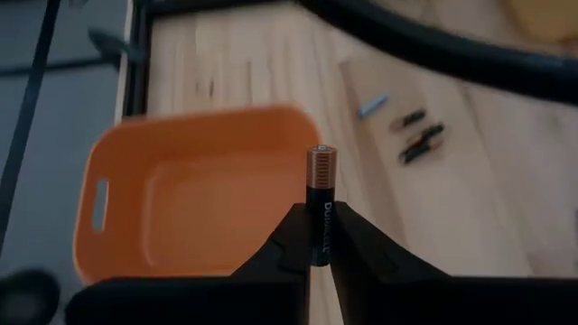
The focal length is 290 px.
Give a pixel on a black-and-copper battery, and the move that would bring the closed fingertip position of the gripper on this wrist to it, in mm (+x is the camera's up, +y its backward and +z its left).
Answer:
[321, 193], offset (10, 12, 0)

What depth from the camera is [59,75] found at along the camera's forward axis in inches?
55.97

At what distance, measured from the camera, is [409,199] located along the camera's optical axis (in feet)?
0.994

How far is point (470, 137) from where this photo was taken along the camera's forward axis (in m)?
0.324

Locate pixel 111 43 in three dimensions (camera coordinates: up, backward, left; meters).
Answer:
(0.151, -0.359, 0.223)

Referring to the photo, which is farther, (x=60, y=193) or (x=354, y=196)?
(x=60, y=193)

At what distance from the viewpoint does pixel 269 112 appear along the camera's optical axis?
0.276 metres

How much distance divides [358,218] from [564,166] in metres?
0.345

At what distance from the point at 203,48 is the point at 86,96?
1.311 m

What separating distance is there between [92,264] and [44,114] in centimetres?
152.9

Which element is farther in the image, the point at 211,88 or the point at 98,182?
the point at 211,88

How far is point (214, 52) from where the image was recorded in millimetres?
385

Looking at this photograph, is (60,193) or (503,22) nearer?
(503,22)

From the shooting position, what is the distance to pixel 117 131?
0.265 m

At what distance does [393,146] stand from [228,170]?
0.185 meters

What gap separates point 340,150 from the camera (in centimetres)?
32.7

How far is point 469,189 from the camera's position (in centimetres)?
30.4

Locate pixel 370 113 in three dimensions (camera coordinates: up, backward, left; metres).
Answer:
(0.061, -0.341, -0.093)
